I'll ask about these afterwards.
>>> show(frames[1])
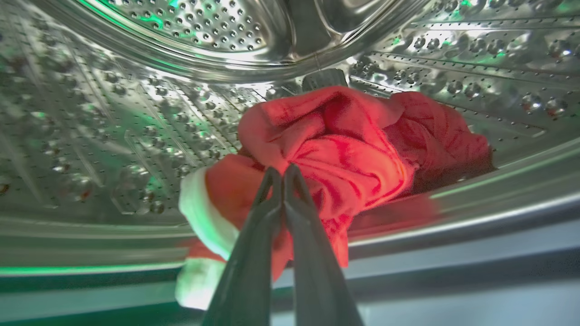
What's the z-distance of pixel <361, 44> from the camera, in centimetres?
about 34.8 cm
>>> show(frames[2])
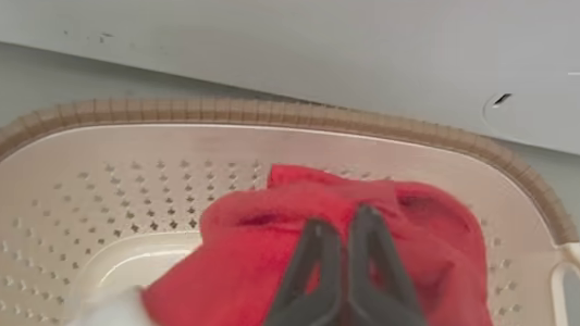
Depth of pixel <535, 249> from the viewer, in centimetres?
about 27.3 cm
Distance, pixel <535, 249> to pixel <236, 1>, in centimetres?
about 21.9 cm
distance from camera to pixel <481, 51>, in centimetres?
about 31.8 cm
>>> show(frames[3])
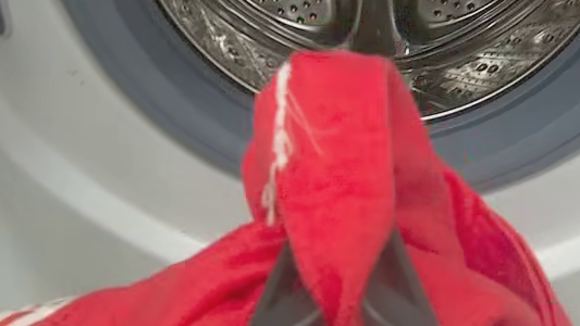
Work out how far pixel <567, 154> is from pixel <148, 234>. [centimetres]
about 28.2 cm
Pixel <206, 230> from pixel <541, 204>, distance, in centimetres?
about 23.4 cm
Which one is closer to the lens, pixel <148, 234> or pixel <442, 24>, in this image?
pixel <148, 234>
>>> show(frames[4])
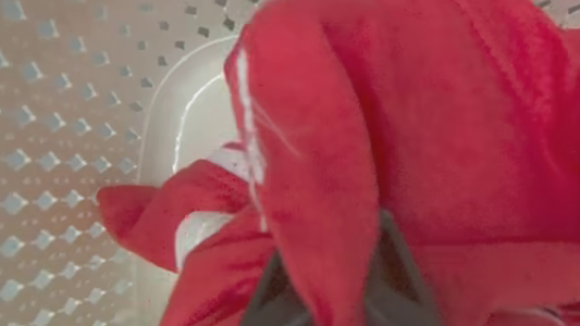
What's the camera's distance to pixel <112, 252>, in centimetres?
about 21.8 cm
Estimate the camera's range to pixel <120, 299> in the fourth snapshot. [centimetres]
about 21.8 cm
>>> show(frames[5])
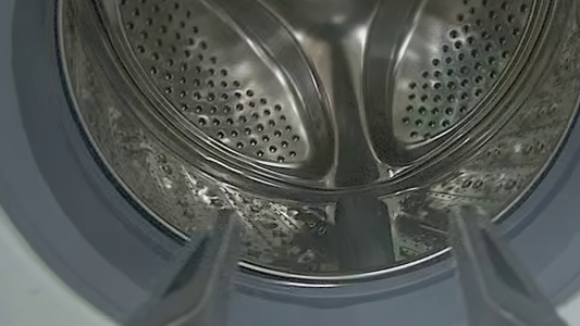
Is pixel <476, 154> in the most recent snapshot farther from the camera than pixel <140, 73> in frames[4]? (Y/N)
Y
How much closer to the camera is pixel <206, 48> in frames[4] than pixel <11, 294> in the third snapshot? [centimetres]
21.0 cm
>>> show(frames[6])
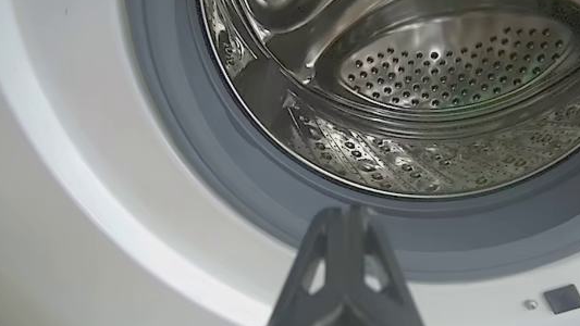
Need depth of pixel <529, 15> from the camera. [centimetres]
about 63.2 cm
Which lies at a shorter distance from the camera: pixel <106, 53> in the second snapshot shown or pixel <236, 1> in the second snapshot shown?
pixel <236, 1> in the second snapshot shown
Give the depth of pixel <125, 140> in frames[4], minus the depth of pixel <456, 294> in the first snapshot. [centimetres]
10.0 cm
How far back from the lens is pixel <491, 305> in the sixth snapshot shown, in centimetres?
about 37.8 cm
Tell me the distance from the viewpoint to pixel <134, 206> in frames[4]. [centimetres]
about 22.4 cm
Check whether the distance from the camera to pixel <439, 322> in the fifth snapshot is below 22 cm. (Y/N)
N
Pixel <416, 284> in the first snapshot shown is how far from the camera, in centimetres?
about 12.9 cm
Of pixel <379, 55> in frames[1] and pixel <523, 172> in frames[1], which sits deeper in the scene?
pixel <379, 55> in frames[1]
